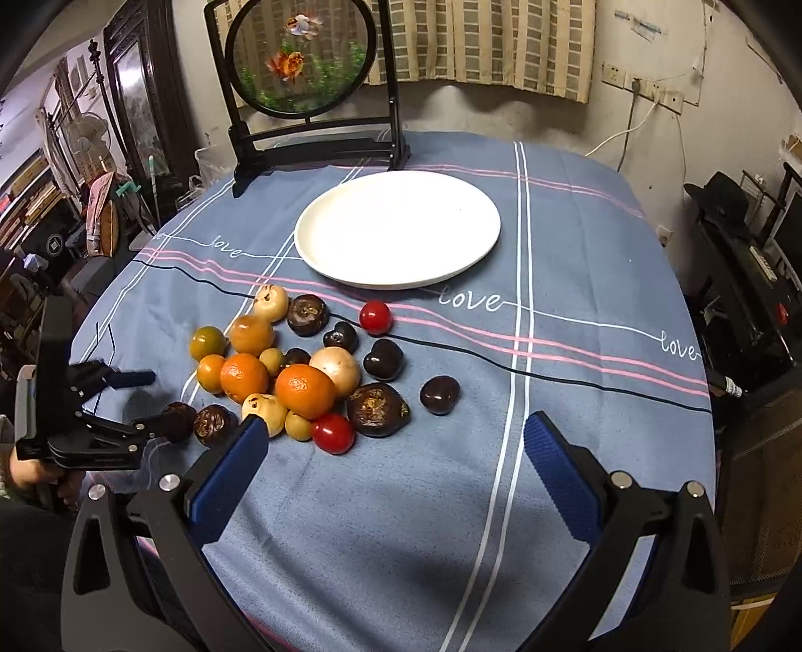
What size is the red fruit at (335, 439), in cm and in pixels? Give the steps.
Actual size ≈ 3.2 cm
Opposite edges: (323, 415), (342, 453)
Size in the image = sqrt((342 - 323)^2 + (453 - 415)^2) = 42 px
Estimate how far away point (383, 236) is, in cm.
38.3
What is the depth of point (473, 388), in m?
0.24
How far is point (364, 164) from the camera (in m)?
0.55
